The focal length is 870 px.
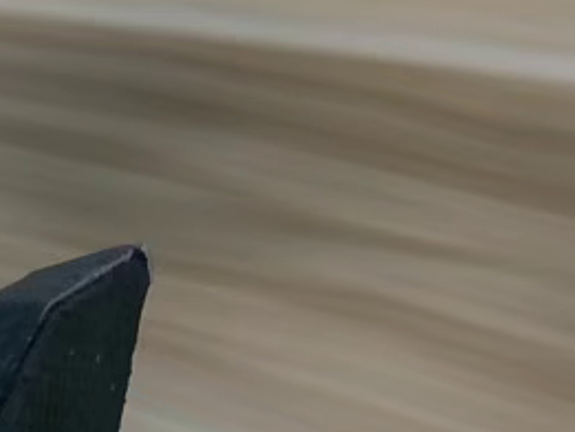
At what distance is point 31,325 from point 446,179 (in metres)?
0.203

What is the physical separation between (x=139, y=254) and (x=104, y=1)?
0.255m

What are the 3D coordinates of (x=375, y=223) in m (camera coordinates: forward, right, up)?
(0.273, 0.029, -0.003)

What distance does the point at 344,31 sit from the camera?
0.290 metres

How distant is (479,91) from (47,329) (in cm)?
21.1

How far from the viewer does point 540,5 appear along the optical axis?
26.1 cm

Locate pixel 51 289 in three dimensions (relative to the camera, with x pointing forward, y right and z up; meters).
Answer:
(0.084, -0.022, -0.007)

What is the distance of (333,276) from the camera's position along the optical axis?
0.906 ft

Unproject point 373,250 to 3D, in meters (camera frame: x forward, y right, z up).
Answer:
(0.272, 0.028, -0.011)

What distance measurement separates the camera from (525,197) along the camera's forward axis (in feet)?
0.831

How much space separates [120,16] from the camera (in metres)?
0.332

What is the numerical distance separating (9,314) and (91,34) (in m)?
0.275

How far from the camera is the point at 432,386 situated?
25.7 cm

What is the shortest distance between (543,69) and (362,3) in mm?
68

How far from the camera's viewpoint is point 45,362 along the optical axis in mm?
75

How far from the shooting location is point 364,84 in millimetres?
284

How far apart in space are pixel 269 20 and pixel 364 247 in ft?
0.296

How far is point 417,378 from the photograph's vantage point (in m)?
0.259
